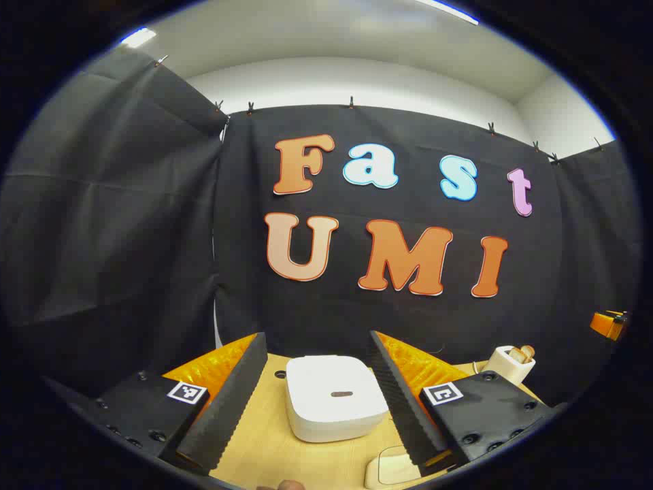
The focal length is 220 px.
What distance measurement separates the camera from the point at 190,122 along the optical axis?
0.68m

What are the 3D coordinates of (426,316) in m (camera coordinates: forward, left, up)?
(0.802, -0.425, -0.339)

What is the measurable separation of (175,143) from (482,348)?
172.5cm

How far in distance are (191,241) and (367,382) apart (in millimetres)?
892

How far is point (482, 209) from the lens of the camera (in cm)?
76.3

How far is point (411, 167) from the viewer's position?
2.701ft

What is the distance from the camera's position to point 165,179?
2.082 ft

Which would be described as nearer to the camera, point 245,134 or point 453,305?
point 453,305

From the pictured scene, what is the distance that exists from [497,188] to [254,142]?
3.951 feet

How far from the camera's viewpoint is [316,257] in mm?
885

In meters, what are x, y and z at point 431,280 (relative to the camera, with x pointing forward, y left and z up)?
(0.798, -0.426, -0.161)

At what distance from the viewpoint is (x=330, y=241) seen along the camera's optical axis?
87.3 cm

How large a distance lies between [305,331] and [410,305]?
473mm

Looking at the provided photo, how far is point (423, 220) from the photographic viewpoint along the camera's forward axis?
2.662 feet

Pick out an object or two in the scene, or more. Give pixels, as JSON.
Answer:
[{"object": "cream container", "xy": [388, 469]}, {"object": "small dark button", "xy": [341, 394]}, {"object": "white chopstick holder", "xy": [511, 365]}]

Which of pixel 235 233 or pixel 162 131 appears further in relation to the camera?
pixel 235 233

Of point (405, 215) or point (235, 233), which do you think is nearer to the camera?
point (405, 215)

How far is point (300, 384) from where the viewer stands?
0.43 metres
